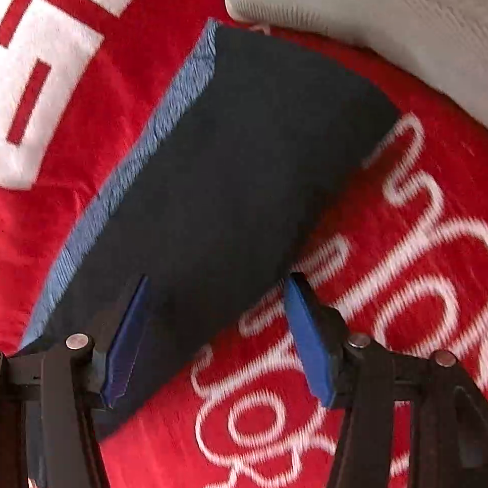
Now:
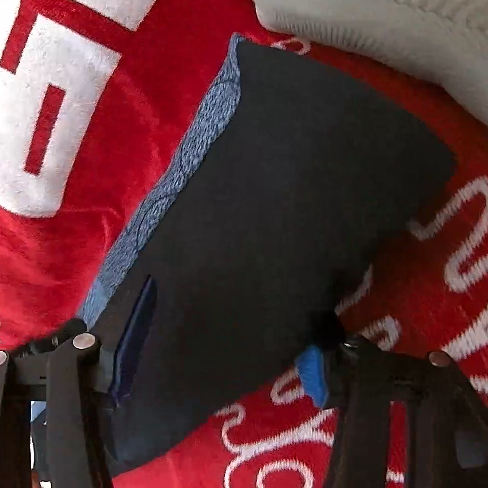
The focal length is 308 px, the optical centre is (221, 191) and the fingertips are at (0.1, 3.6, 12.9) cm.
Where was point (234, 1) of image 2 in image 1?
out of view
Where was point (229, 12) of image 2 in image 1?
[201, 2]
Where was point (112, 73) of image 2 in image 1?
[95, 53]
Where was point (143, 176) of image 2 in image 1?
[115, 150]
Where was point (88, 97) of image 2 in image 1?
[71, 73]
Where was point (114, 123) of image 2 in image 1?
[92, 99]
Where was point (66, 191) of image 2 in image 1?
[44, 161]
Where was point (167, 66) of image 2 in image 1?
[144, 48]
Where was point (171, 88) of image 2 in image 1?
[146, 67]
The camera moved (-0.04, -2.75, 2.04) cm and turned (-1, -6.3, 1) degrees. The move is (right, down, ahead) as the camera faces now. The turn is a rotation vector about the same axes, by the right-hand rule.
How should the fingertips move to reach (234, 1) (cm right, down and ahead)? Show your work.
Match in image 1: out of view, so can't triangulate
Depth ≈ 18.8 cm
Right of the camera ≈ 1.0 cm
Down from the camera ≈ -13.5 cm
From the fingertips = (right, down, depth) - fingertips = (1.0, -13.5, 18.8) - (0.1, 3.6, 12.9) = (0.9, -17.1, 5.9) cm
Between the fingers? no
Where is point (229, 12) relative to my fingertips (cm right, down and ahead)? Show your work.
Match in image 1: (201, 2)
Lens distortion: too large to triangulate
Depth ≈ 19.3 cm
Right of the camera ≈ 0.6 cm
Down from the camera ≈ -12.7 cm
From the fingertips = (right, down, depth) - fingertips = (0.6, -12.7, 19.3) - (0.1, 3.6, 12.9) = (0.5, -16.3, 6.4) cm
Between the fingers? no
